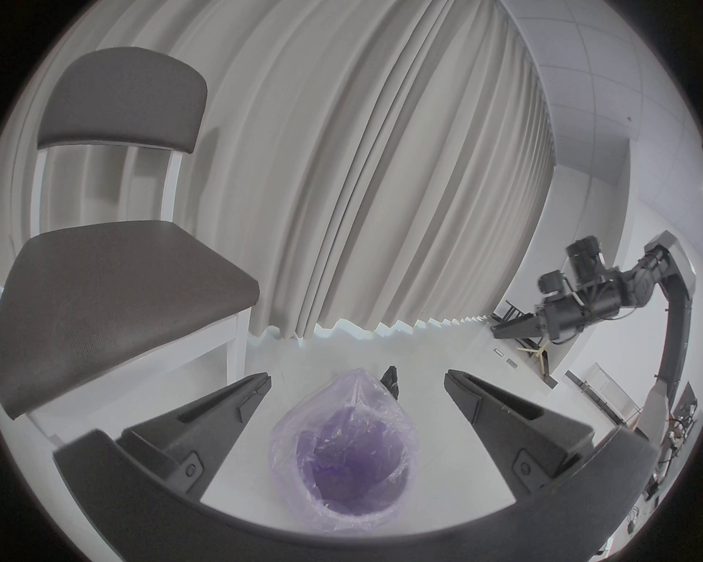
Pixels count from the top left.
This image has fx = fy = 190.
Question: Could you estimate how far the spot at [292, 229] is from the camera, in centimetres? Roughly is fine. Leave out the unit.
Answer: 64

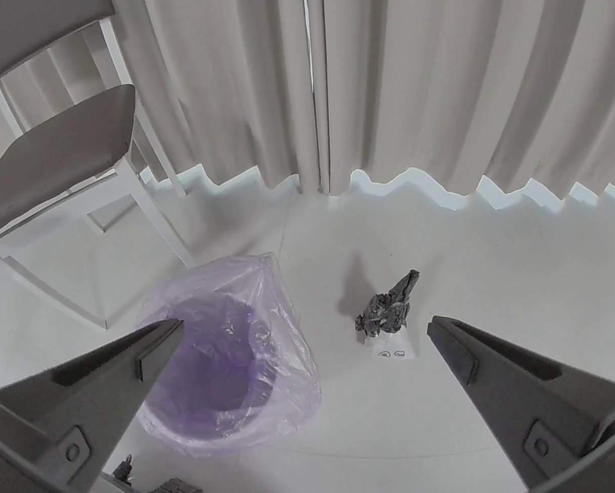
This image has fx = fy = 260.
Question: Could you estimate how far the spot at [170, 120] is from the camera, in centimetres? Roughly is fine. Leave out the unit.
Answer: 72

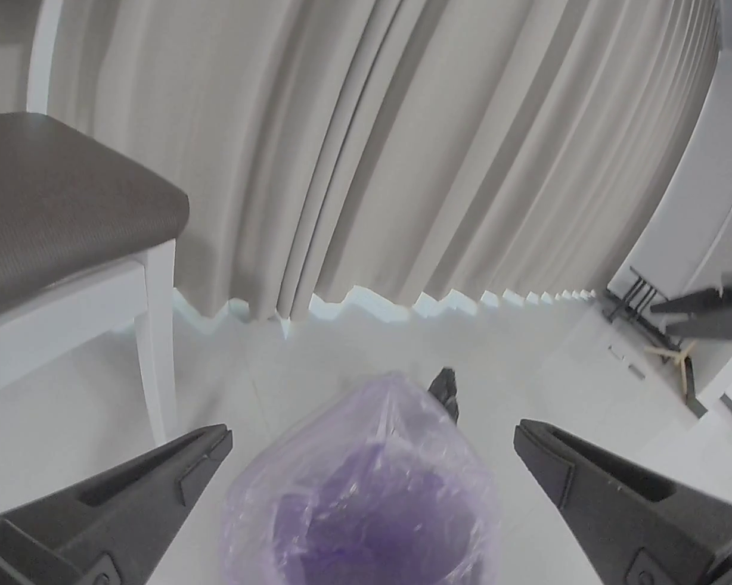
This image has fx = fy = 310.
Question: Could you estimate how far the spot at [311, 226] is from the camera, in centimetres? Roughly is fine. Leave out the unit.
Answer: 62

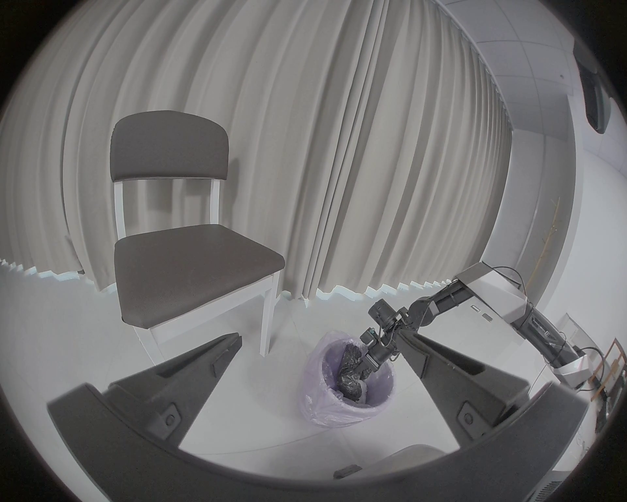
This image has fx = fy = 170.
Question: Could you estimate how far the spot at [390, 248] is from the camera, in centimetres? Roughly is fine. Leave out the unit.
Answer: 111

